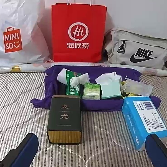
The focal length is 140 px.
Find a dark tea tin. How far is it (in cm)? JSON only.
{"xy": [64, 120], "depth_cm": 31.5}
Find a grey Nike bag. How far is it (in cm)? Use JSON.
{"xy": [140, 50], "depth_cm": 60.1}
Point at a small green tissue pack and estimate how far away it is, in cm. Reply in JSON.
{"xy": [92, 91], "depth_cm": 45.7}
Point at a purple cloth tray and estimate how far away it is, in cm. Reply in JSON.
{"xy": [101, 105], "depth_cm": 41.6}
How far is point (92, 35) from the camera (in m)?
0.562
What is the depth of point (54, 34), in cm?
53.9
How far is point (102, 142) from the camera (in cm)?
35.0
